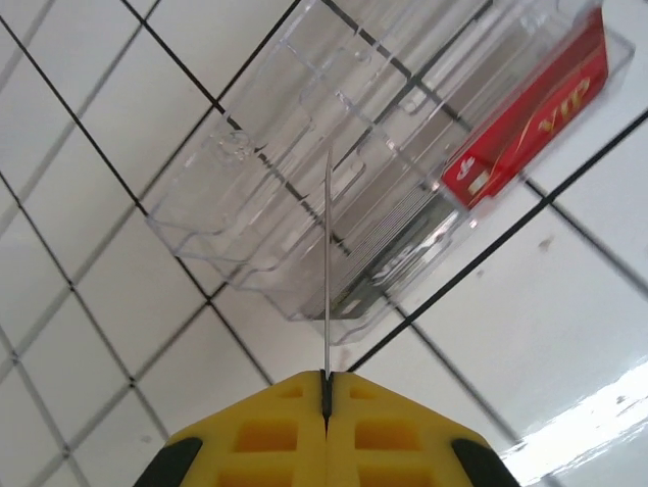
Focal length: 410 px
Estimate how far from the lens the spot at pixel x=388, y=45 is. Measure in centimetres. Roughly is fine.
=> ~24cm
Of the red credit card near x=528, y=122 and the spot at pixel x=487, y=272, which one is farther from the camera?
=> the spot at pixel x=487, y=272
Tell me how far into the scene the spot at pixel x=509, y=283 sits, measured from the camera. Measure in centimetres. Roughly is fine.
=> ~22cm
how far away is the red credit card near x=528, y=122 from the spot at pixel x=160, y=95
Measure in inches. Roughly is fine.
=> ~10in
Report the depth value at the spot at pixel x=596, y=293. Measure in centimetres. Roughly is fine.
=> ~20cm
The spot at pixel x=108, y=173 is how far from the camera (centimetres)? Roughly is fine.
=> ~32cm
